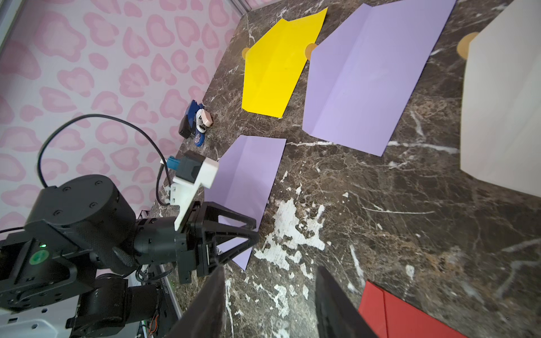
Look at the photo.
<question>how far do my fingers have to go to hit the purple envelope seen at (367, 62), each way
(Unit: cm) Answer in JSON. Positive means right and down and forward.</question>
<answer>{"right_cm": 14.5, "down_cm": -9.5, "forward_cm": 25.9}</answer>
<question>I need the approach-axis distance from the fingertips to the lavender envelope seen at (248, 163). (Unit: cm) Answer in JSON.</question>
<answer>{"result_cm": 28.5}</answer>
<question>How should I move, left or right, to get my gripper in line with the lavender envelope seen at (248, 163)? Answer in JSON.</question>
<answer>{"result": "left"}</answer>
